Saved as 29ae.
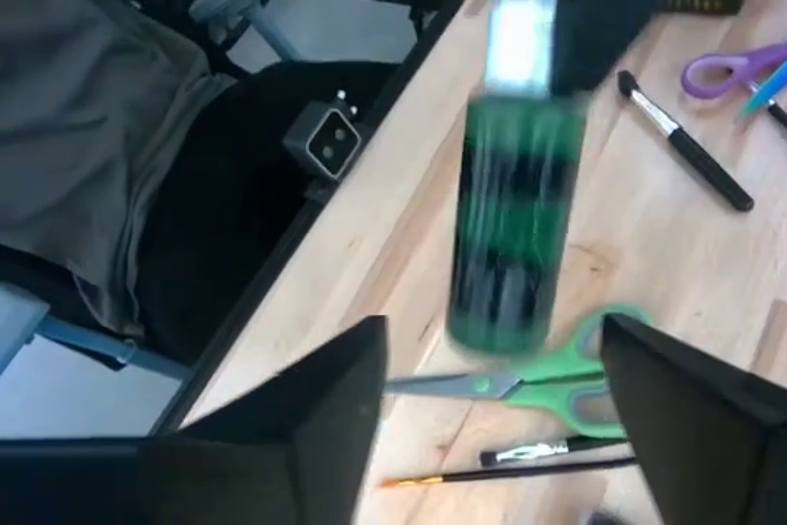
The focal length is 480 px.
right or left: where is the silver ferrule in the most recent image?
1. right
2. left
1. right
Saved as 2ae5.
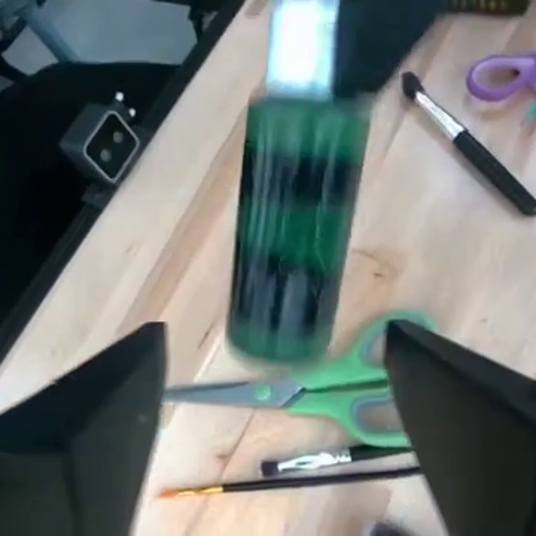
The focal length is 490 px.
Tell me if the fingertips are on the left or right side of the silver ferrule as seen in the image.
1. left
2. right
1. left
